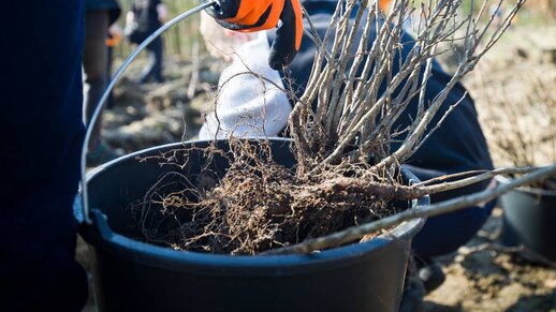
Prompt: Less than 200 cm from the camera: is that where the surface at 24,184 is? Return a boolean.
Response: True

Prompt: Less than 100 cm from the camera: is that where the pot rim located at 229,263 is? Return a boolean.
Response: True

Prompt: Less than 200 cm from the camera: is that where the surface at 459,161 is? Return a boolean.
Response: True

Prompt: Less than 50 cm from the camera: is that where the surface at 234,3 is? Return a boolean.
Response: False

Prompt: Less than 47 cm from the camera: is that where the surface at 43,76 is? Return a boolean.
Response: False

Prompt: What is the true 3D distance from the pot rim located at 229,263 to the surface at 234,3 in centimeters? A rough figure will do.
Response: 34

